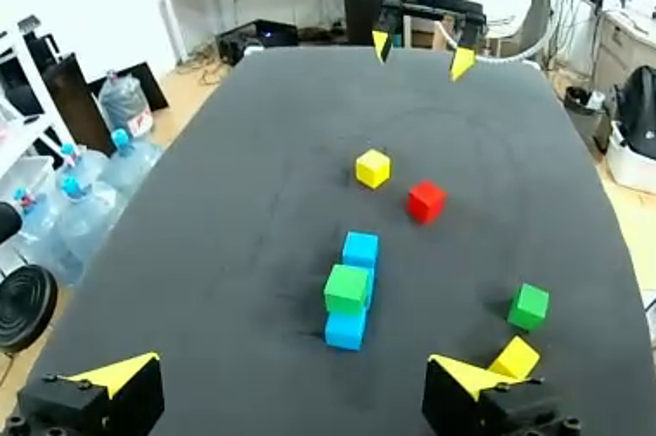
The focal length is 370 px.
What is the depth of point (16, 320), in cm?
85.9
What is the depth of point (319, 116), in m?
0.57
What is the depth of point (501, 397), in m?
0.06
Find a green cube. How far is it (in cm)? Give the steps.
Pixel: (347, 288)
Edges: (343, 312), (349, 267)
Span in pixels = √((349 − 343)² + (312 − 267)²) = 45 px
Actual span ≈ 3.7 cm
Depth = focal length × actual span ÷ span in pixels = 370 × 3.7 ÷ 45 = 30.4 cm
